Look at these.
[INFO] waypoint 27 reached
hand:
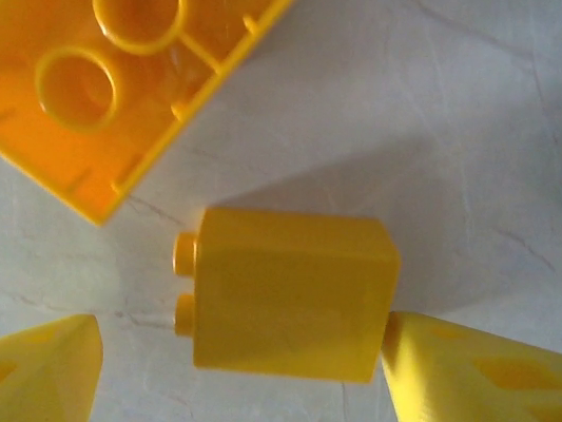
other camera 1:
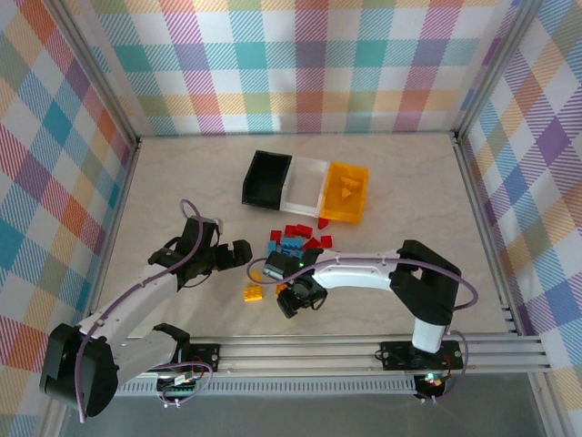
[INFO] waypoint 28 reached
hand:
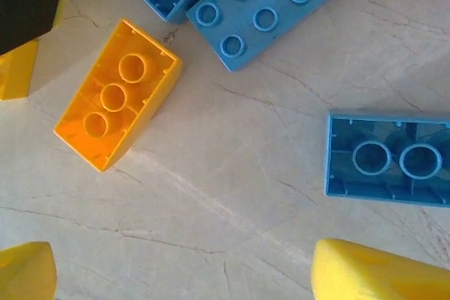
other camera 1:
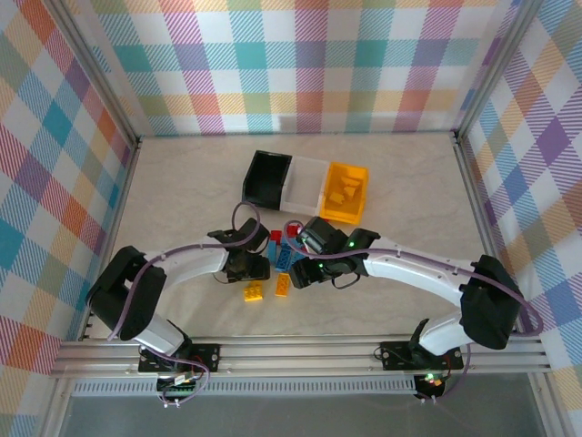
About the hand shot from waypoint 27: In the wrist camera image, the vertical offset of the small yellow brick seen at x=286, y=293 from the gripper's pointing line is 2cm up.
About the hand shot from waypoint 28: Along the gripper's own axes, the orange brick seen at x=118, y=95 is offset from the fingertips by 3cm to the left, 0cm up and 9cm forward.
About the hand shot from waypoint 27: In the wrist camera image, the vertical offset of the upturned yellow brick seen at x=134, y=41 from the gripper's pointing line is 6cm up.
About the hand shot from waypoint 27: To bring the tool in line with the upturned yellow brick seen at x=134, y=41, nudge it left.
